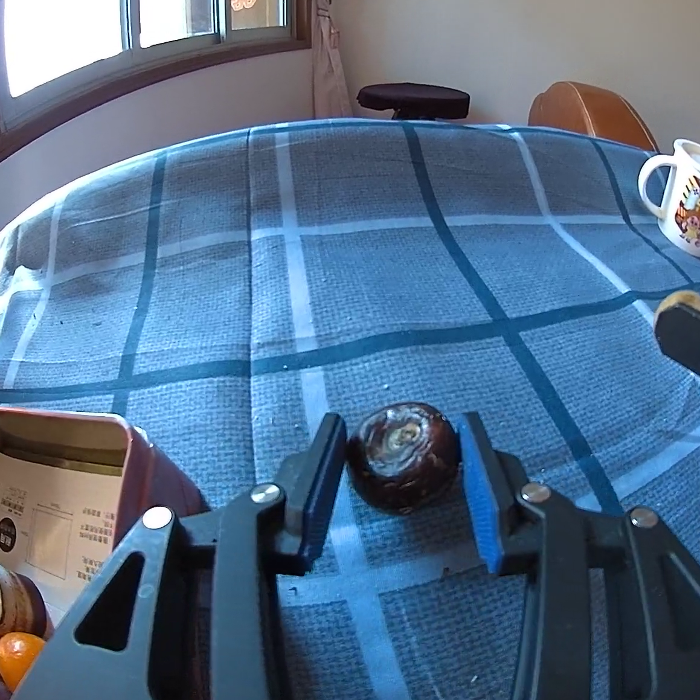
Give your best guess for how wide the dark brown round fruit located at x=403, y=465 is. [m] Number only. 0.038
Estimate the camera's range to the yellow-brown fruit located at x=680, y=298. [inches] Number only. 4.0
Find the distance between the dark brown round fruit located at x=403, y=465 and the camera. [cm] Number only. 10.9
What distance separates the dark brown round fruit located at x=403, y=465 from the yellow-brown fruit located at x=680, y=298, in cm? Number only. 11.0
